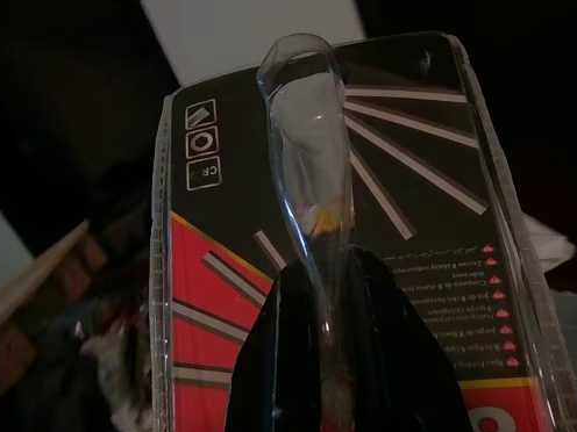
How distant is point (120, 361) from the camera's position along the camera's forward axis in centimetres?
37.4

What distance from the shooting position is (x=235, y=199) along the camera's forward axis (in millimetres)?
132

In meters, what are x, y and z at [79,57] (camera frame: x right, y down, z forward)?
(-0.374, -0.285, 0.832)

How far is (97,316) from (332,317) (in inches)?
17.47

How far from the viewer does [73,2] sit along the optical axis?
2.597 feet

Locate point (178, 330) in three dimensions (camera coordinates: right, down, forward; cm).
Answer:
(-2.8, 2.9, 12.1)

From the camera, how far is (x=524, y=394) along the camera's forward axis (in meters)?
0.101

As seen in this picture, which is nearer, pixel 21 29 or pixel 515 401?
pixel 515 401

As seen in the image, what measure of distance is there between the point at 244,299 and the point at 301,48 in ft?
0.257

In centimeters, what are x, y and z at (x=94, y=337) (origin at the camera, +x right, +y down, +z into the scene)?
(-17.3, 10.8, 42.4)

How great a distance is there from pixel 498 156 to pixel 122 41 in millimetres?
811

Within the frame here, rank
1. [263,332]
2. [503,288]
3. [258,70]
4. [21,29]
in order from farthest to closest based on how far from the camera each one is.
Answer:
[21,29] > [258,70] > [503,288] > [263,332]

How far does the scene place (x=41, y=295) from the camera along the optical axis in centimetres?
52.1

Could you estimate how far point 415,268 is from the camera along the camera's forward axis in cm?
11.6

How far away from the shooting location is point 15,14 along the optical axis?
2.670 feet

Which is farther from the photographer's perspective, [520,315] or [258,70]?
[258,70]

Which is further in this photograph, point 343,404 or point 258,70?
point 258,70

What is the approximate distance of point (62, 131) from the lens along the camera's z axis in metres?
0.915

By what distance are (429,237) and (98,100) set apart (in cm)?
86.4

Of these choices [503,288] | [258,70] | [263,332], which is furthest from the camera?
[258,70]

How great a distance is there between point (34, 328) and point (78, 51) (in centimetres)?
54.3

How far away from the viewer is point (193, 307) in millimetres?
122

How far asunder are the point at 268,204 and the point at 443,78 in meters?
0.066
